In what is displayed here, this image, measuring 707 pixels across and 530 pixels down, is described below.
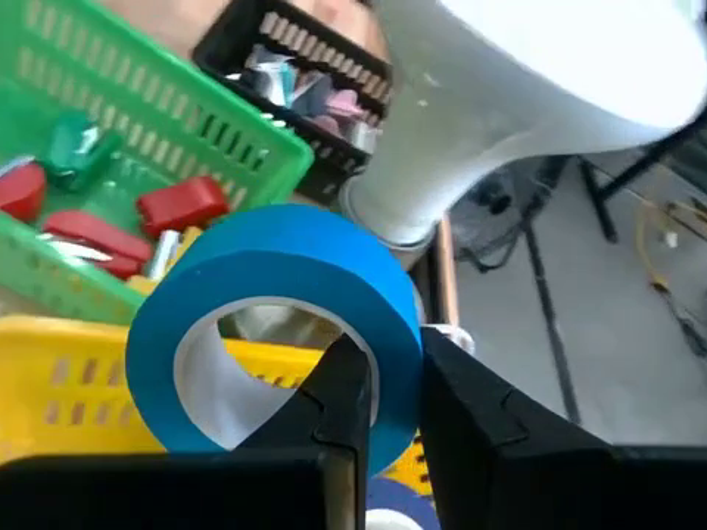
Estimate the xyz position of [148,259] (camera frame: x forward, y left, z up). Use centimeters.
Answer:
(19.1, 8.2, 0.2)

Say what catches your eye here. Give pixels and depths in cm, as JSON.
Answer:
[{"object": "blue tape roll", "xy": [276, 295], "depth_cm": 8.3}]

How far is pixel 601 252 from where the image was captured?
2.81 m

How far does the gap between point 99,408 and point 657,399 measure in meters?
2.58

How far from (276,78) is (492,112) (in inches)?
7.49

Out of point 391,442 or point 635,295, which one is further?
point 635,295

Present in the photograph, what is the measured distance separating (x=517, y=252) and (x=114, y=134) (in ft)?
7.41

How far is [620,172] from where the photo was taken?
3.56 m

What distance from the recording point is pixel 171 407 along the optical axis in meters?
0.10

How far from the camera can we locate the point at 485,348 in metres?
1.75

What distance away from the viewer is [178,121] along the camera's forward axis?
0.22 metres

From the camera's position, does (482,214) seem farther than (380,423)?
Yes

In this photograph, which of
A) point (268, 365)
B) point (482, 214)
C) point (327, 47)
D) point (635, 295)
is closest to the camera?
point (268, 365)

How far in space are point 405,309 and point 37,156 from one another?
195 mm

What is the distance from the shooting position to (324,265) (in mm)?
81

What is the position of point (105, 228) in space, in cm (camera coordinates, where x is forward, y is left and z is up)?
(18.7, 9.7, 1.4)

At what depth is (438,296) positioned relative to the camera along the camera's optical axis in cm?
27.1

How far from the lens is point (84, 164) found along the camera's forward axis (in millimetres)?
203
